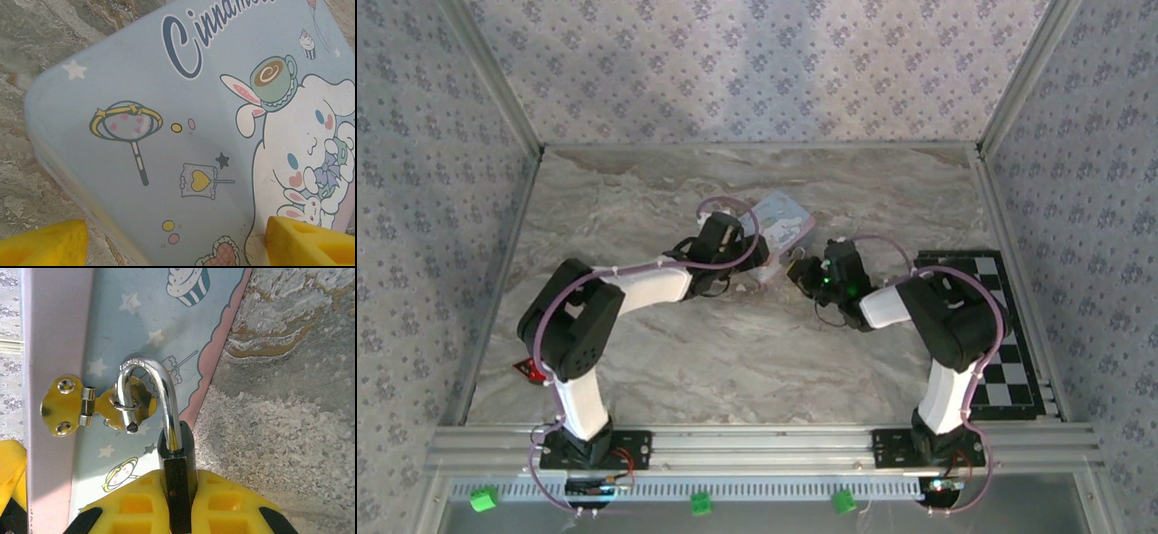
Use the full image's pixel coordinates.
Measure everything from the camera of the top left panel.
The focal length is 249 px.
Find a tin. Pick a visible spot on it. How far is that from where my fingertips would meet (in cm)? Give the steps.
Where the fingertips would meet: pixel (171, 231), depth: about 9.3 cm
Tin: pixel (156, 82), depth: about 8.1 cm
Forward = object depth - fingertip depth = 8.1 - 9.3 = -1.2 cm
Right of the fingertips: about -0.5 cm
Down from the fingertips: about -5.3 cm
Distance = sqrt(forward^2 + right^2 + down^2) = sqrt((-1.2)^2 + (-0.5)^2 + (-5.3)^2) = 5.5 cm
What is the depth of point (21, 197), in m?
0.121
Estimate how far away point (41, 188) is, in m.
0.126
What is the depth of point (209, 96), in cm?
8.9
